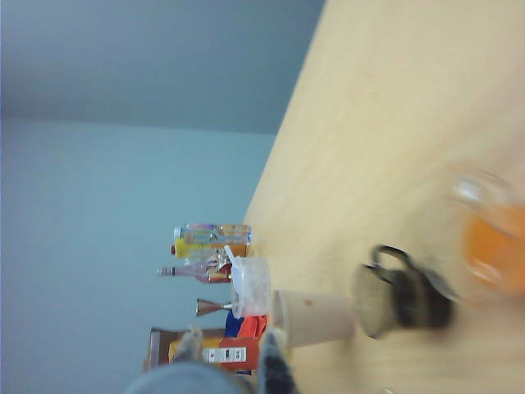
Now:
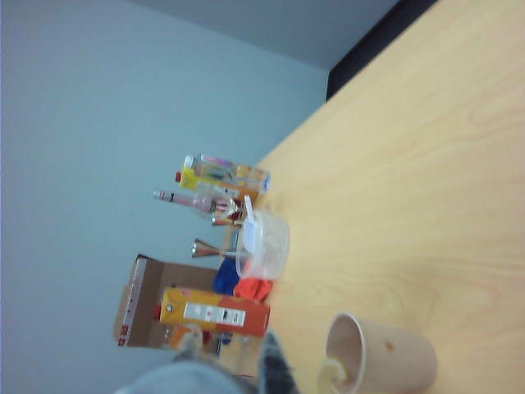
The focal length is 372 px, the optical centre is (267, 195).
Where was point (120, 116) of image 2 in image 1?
[125, 217]
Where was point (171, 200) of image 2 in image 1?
[173, 274]
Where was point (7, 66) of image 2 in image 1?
[21, 199]
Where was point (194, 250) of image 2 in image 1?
[197, 310]
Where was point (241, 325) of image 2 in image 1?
[244, 360]
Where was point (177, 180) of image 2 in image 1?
[173, 253]
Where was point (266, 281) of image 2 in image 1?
[260, 317]
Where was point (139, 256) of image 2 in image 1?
[152, 330]
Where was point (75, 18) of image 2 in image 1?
[74, 145]
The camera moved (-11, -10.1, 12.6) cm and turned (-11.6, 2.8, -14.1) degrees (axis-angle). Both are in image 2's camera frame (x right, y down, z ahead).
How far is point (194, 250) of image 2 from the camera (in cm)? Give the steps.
Match in image 1: (197, 310)
Lens distortion: small
Corrected for the turn = (197, 310) rotated by (11.6, -2.8, 14.1) degrees = (165, 211)
Parallax in y = 211 − 250 = -39 px
Pixels from centre = 211 − 195 = 16 px
Depth = (focal length × move down − pixels from centre × move ahead) ÷ parallax = (372 × (-10.1) − 16 × 12.6) ÷ (-39) = (-3757.2 − 201.6) ÷ (-39) = -3958.8 ÷ (-39) = 101.5 cm
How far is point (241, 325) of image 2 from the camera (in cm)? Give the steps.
Match in image 1: (244, 360)
Lens distortion: small
Corrected for the turn = (244, 360) rotated by (11.6, -2.8, 14.1) degrees = (199, 266)
Parallax in y = 266 − 325 = -59 px
Pixels from centre = 266 − 195 = 71 px
Depth = (focal length × move down − pixels from centre × move ahead) ÷ parallax = (372 × (-10.1) − 71 × 12.6) ÷ (-59) = (-3757.2 − 894.6) ÷ (-59) = -4651.8 ÷ (-59) = 78.8 cm
